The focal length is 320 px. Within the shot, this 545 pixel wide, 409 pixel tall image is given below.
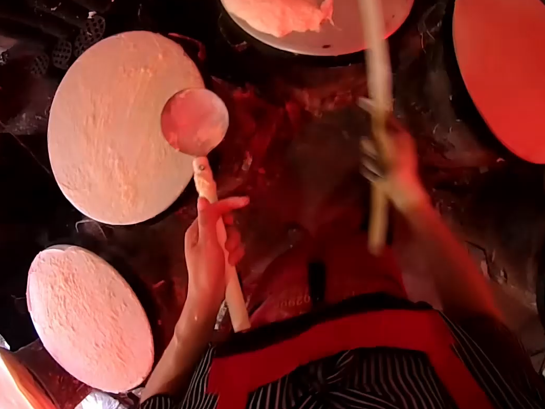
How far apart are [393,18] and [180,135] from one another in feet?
1.352

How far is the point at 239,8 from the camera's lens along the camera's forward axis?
1.609 feet

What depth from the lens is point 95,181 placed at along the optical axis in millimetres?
553

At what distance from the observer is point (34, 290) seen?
24.69 inches

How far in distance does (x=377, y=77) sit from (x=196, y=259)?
1.162 feet

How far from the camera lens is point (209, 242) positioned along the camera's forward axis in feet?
1.174

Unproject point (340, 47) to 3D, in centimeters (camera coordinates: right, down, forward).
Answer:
(12.0, -25.4, 48.1)

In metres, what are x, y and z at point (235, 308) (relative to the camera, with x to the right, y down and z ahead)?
(-0.040, 0.122, 0.363)

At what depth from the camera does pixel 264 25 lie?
48.8 cm

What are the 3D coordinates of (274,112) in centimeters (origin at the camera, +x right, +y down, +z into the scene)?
(1.2, -30.3, 104.8)

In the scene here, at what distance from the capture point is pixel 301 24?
477 mm

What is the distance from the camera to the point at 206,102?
430mm

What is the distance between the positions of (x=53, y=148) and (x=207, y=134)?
387 millimetres

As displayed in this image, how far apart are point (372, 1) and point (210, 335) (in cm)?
51.1

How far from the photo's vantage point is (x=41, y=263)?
0.611 m

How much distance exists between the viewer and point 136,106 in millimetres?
527

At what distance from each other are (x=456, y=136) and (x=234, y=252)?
558 mm
